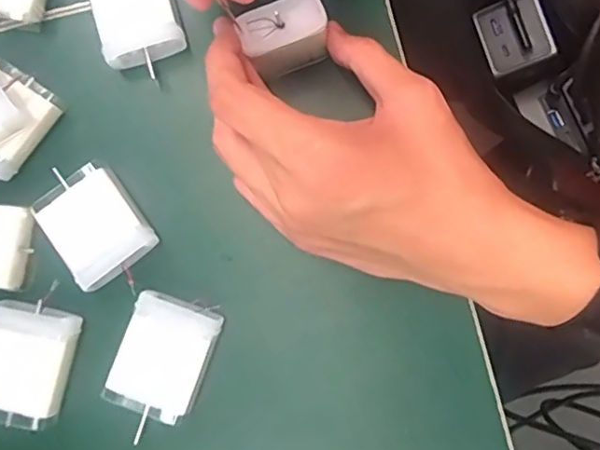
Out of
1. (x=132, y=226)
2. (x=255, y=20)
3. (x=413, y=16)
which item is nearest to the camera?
(x=255, y=20)

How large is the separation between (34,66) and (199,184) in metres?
0.113

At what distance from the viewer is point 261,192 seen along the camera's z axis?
0.876 feet

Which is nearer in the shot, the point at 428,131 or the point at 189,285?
the point at 428,131

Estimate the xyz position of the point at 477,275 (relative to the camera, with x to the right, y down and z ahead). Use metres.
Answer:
(0.077, 0.021, 0.256)

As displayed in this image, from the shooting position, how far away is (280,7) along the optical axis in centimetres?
26.1

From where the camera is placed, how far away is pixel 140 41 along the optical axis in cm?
29.8

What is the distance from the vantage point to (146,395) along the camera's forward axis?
0.954 feet

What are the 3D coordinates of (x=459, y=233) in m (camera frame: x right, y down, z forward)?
(0.067, 0.003, 0.246)

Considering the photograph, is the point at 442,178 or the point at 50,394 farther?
the point at 50,394

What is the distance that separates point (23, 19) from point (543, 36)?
1.044 feet

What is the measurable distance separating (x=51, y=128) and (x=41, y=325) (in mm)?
100

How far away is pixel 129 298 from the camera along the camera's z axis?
0.307 meters

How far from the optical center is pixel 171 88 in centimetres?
31.5

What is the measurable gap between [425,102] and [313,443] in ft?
0.569

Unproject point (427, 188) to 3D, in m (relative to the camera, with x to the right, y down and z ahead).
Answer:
(0.053, -0.015, 0.240)

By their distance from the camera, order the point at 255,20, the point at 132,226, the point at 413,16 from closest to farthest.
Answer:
the point at 255,20
the point at 132,226
the point at 413,16

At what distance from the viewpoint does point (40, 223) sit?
0.985 ft

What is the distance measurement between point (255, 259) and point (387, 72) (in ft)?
0.376

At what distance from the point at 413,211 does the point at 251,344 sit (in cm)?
11.4

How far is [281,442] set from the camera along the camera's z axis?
304 mm

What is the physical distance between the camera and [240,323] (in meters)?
0.303

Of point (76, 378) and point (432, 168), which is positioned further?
point (76, 378)
